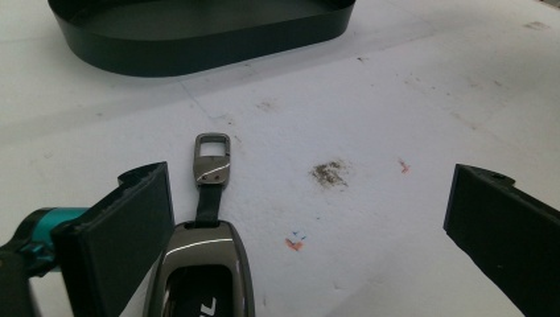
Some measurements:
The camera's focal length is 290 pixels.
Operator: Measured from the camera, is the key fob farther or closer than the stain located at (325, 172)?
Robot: Closer.
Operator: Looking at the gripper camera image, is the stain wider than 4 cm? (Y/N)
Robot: N.
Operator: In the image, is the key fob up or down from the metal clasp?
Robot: Down.
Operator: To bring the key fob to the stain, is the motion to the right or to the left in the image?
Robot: Right.
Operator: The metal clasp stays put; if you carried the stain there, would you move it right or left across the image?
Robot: Left.
